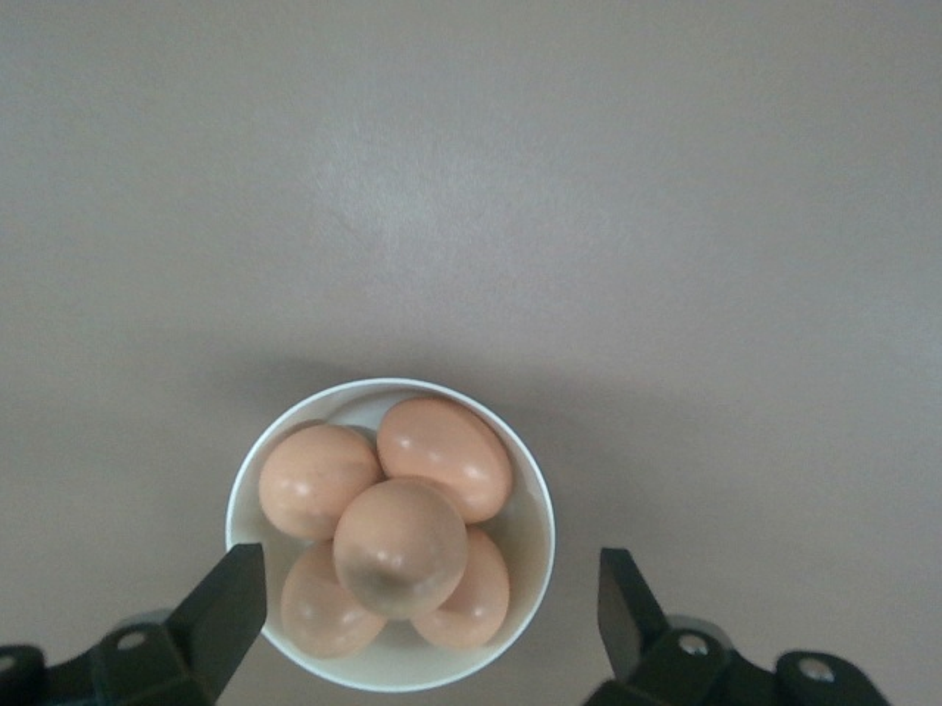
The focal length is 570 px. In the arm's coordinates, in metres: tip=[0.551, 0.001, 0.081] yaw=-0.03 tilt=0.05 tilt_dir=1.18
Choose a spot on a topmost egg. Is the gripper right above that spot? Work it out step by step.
Topmost egg: pixel (399, 546)
Where the gripper would land: (438, 545)
Error right in the image ≈ -0.012 m
Error up in the image ≈ 0.001 m
Image right, in the arm's axes = (cos(yaw), sin(yaw)) = (cos(-0.03), sin(-0.03)) = (1.000, -0.030)
Image up, in the arm's axes = (-sin(yaw), cos(yaw)) = (0.030, 1.000)
Move = error right × image right + error up × image up = -0.012 × (1.000, -0.030) + 0.001 × (0.030, 1.000) = (-0.012, 0.001) m
Target = tip + move = (0.551, 0.001) + (-0.012, 0.001) = (0.539, 0.002) m
Distance to move = √((-0.012)² + 0.001²) = 0.012 m
Lined up (within 0.02 m)? 0.012 < 0.02, so yes
